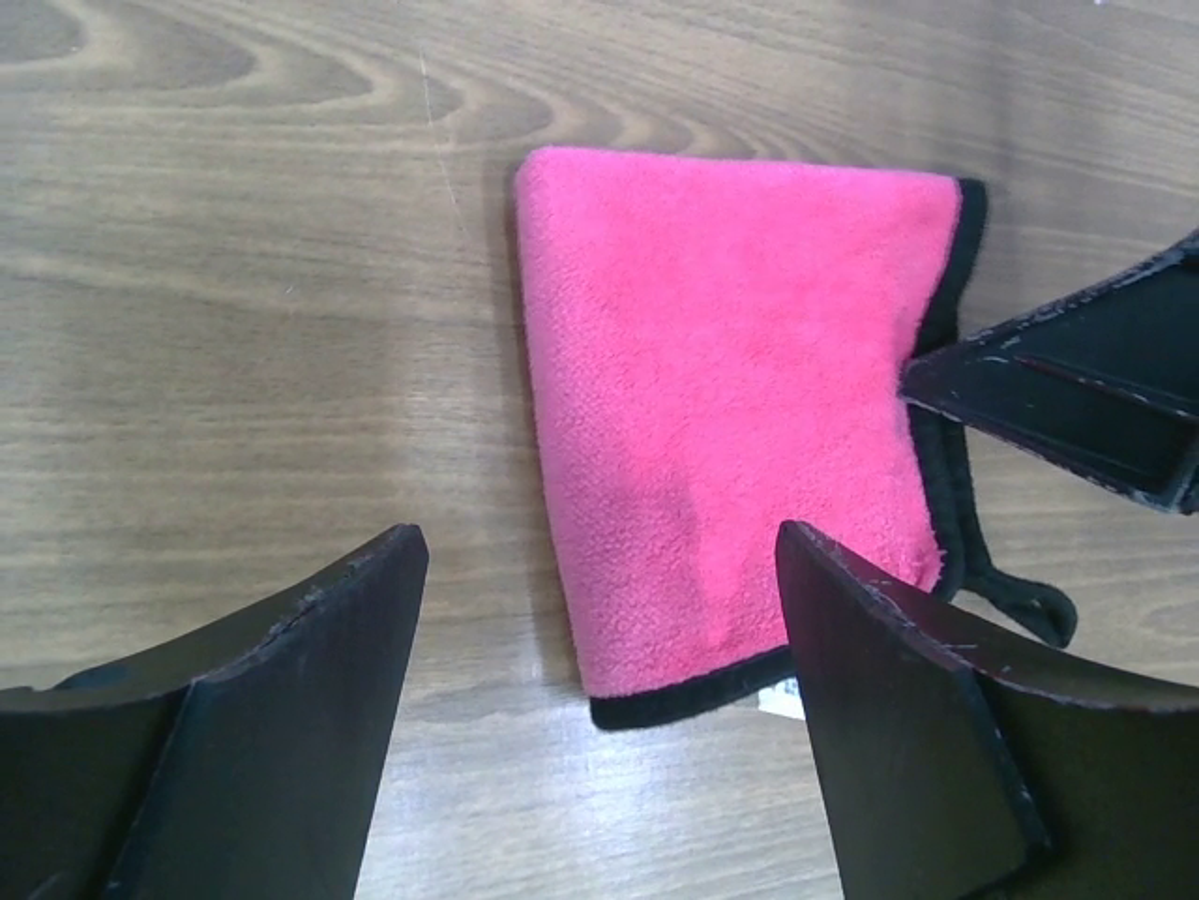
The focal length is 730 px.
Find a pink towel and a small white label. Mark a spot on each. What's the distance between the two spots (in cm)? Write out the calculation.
Pink towel: at (725, 314), depth ≈ 21.6 cm
Small white label: at (780, 698), depth ≈ 22.6 cm
Difference across the image ≈ 12.0 cm
Depth difference = 22.6 - 21.6 = 1.0 cm
Distance = √(difference across the image² + depth difference²) = √(12.0² + 1.0²) = 12.0 cm
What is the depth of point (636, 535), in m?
0.20
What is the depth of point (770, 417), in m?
0.22
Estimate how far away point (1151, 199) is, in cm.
29.9
